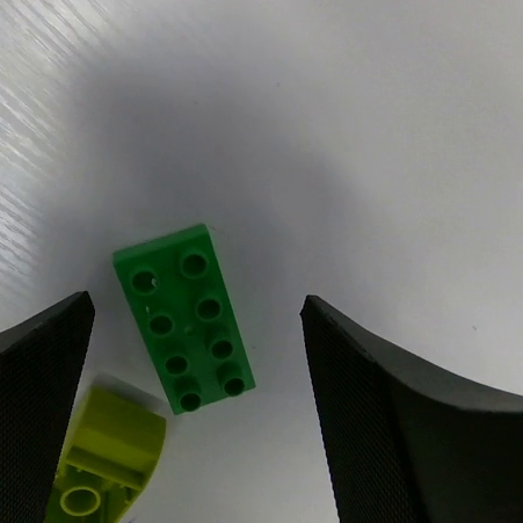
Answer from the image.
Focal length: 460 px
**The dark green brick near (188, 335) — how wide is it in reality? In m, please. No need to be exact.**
approx. 0.03 metres

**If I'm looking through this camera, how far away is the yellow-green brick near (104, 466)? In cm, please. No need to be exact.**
approx. 15 centimetres

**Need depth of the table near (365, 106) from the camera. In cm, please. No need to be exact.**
approx. 14 centimetres

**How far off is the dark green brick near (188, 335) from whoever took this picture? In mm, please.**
approx. 151 millimetres

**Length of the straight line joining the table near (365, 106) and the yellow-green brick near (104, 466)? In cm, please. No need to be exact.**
approx. 14 centimetres

